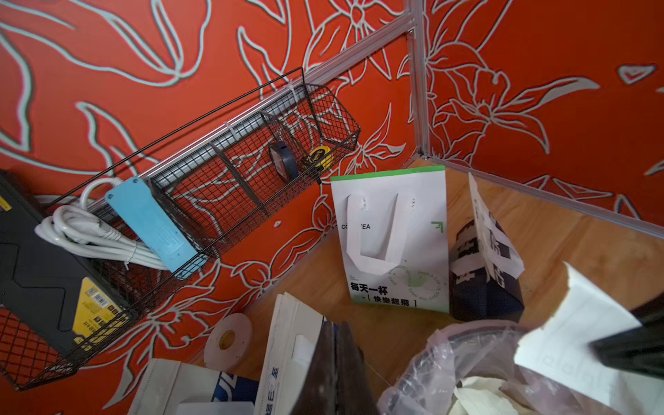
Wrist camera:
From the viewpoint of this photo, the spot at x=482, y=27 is 0.538 m away.
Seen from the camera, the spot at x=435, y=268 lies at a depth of 0.413 m.
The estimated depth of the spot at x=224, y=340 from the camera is 0.575 m.
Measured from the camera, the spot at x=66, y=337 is 0.310 m away.
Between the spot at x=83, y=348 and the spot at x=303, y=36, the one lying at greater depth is the spot at x=303, y=36.
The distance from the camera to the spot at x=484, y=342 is 0.213 m.
